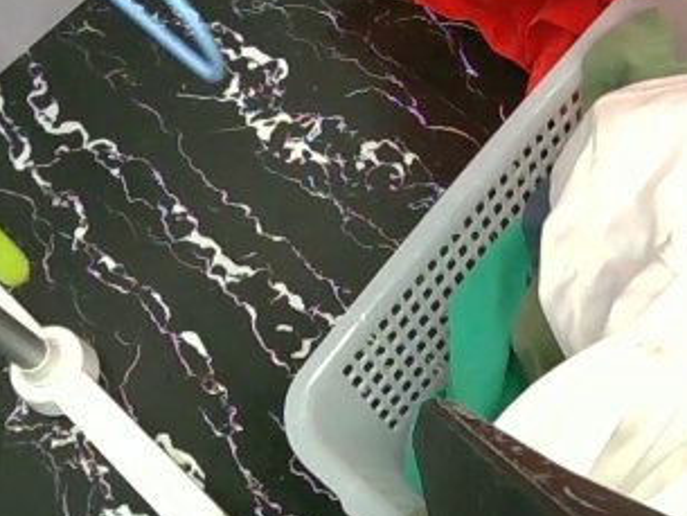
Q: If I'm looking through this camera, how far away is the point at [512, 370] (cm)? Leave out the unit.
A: 47.2
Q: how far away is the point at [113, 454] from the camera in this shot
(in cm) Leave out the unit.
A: 54.9
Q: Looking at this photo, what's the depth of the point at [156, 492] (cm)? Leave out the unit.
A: 53.1
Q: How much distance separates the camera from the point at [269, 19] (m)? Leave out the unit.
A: 0.710
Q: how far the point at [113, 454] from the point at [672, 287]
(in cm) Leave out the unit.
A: 36.2
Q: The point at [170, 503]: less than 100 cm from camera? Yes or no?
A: yes
